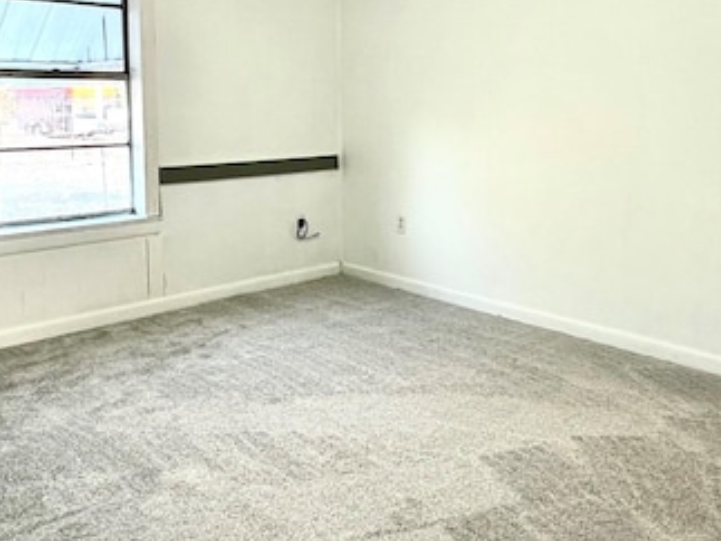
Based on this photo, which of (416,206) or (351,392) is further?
(416,206)

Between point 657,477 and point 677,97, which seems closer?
point 657,477

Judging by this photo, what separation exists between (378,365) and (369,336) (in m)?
0.41

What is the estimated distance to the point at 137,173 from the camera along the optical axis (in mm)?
4120

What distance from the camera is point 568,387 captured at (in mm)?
3250

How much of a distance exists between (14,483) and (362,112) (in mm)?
3101

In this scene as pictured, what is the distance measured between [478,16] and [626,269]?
156 centimetres

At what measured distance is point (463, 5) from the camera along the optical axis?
4081mm

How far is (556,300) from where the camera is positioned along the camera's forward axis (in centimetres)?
397

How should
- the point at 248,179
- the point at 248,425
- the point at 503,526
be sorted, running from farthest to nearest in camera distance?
the point at 248,179 → the point at 248,425 → the point at 503,526

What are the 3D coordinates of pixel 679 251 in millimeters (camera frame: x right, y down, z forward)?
(1448, -98, 3464)

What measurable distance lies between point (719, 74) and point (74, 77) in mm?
3150

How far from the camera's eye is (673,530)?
88.3 inches

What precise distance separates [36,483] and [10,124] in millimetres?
1998

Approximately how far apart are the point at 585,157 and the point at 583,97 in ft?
0.98

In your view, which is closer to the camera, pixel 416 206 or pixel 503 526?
pixel 503 526

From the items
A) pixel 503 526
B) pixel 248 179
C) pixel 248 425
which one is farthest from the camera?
pixel 248 179

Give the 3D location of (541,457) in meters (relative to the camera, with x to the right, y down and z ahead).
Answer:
(0.61, 0.61, 2.67)

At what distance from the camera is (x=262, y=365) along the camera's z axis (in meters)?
3.49

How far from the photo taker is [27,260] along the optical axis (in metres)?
3.74

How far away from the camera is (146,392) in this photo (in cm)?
320

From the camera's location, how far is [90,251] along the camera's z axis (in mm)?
3956

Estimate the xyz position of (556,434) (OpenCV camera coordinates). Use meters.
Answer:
(0.70, 0.57, 2.83)
